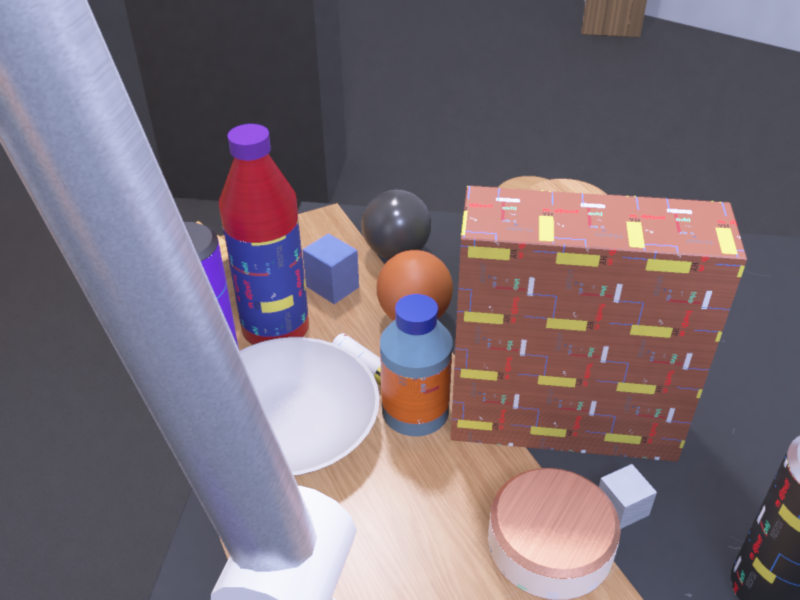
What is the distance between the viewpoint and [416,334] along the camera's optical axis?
593mm

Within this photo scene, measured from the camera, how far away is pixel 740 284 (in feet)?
2.573

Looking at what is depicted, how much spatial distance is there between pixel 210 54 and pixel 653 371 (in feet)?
5.160

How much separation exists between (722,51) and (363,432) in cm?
262.7

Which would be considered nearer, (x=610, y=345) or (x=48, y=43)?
(x=48, y=43)

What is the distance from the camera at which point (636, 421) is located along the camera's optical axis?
60.5cm

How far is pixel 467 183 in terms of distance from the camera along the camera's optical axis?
2.220m

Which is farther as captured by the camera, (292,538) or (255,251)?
(255,251)

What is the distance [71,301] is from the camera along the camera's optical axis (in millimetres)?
1873

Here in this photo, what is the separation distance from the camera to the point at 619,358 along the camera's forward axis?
0.566 metres

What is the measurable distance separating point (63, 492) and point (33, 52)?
1.398 meters

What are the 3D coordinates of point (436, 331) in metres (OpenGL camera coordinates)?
(0.026, -0.023, -0.602)

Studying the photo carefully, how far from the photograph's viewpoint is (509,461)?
24.80 inches

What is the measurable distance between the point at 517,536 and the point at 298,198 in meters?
1.669

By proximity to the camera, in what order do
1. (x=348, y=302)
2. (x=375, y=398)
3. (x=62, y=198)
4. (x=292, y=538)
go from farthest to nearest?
(x=348, y=302)
(x=375, y=398)
(x=292, y=538)
(x=62, y=198)

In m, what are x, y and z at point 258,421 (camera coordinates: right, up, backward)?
(-0.061, -0.052, -0.359)

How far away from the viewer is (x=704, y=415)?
0.664 metres
